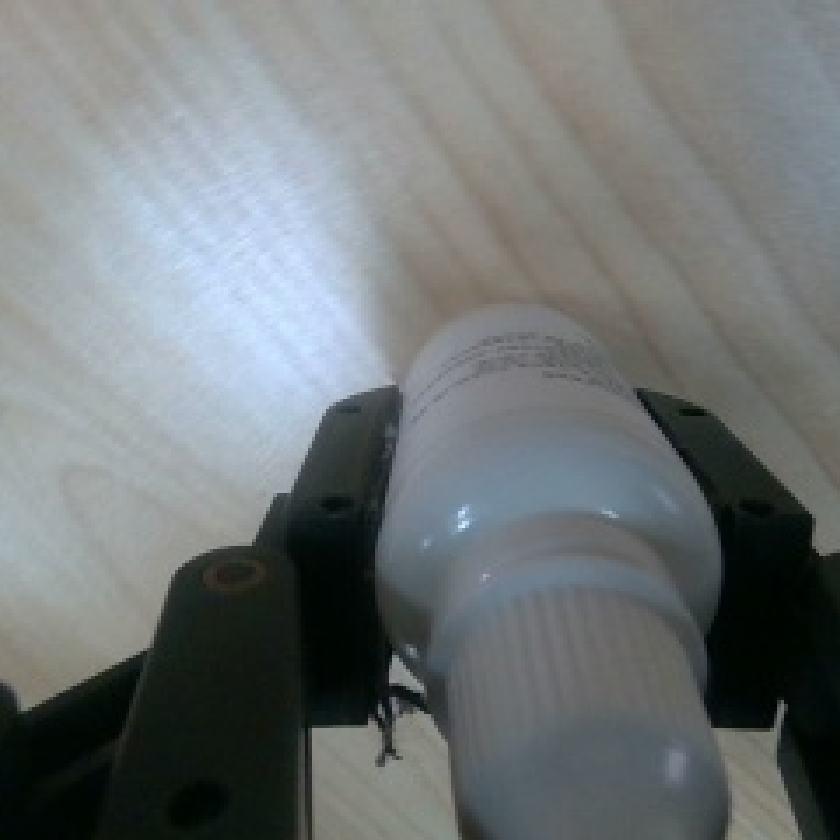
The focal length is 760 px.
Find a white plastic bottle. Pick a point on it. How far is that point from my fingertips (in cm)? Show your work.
Where the fingertips would meet: at (496, 463), depth ≈ 11.2 cm
White plastic bottle: at (547, 551), depth ≈ 6.5 cm
Ahead = object depth - fingertip depth = 6.5 - 11.2 = -4.7 cm
Right of the fingertips ≈ 0.1 cm
Down from the fingertips ≈ 0.5 cm
Straight-line distance = √(ahead² + right² + down²) = √((-4.7)² + 0.1² + 0.5²) = 4.7 cm
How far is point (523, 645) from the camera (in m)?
0.060
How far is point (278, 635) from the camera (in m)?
0.064
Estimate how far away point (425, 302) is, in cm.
11.7
